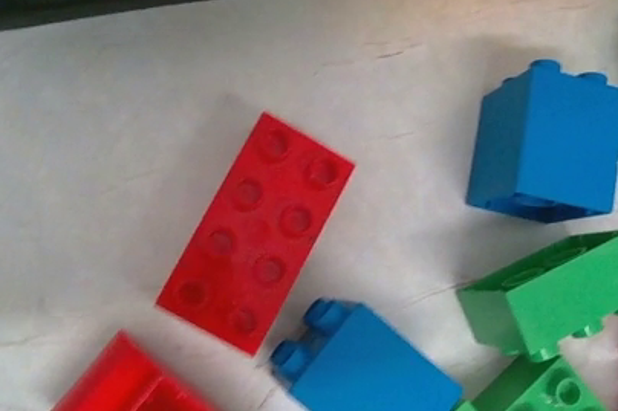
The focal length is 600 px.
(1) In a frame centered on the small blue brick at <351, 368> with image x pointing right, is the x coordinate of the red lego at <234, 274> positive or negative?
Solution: Negative.
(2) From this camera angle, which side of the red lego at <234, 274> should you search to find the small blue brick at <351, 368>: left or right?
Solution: Right.
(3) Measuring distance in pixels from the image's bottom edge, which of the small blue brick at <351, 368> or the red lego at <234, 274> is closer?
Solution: The small blue brick.
